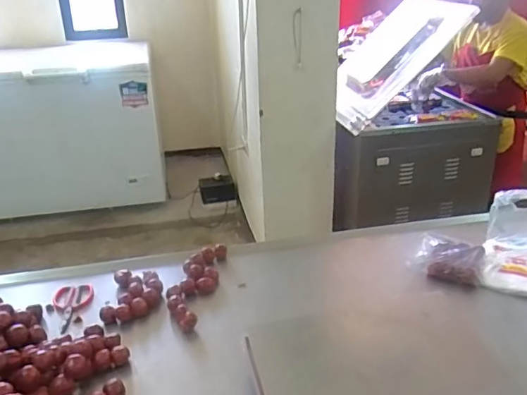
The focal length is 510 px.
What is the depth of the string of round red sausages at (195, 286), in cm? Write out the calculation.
Endpoints: (224, 245), (179, 327)
Actual size ≈ 20.3 cm
Size in pixels = √((224 − 179)² + (327 − 245)²) = 94 px
Distance = focal length × actual size ÷ size in pixels = 510 × 20.3 ÷ 94 = 110.1 cm
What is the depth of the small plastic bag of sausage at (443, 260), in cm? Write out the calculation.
Endpoints: (410, 262), (480, 280)
Actual size ≈ 16.1 cm
Size in pixels = √((480 − 410)² + (280 − 262)²) = 72 px
Distance = focal length × actual size ÷ size in pixels = 510 × 16.1 ÷ 72 = 114.0 cm
